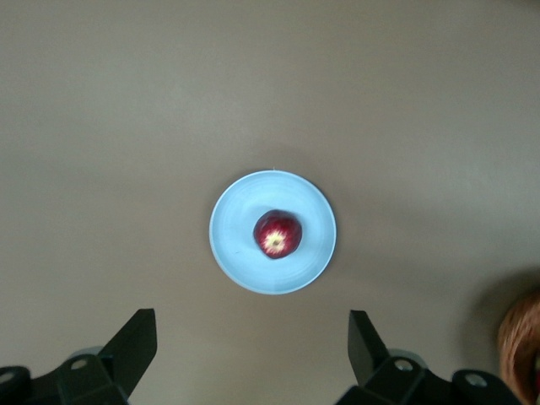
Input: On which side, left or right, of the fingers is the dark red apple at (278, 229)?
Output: right
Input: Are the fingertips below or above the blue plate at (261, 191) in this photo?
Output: below
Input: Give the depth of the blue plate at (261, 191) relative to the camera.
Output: 52.5 centimeters
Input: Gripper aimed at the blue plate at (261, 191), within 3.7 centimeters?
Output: no
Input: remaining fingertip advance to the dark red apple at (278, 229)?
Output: 29.1 centimeters
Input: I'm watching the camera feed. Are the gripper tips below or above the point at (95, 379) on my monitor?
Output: above
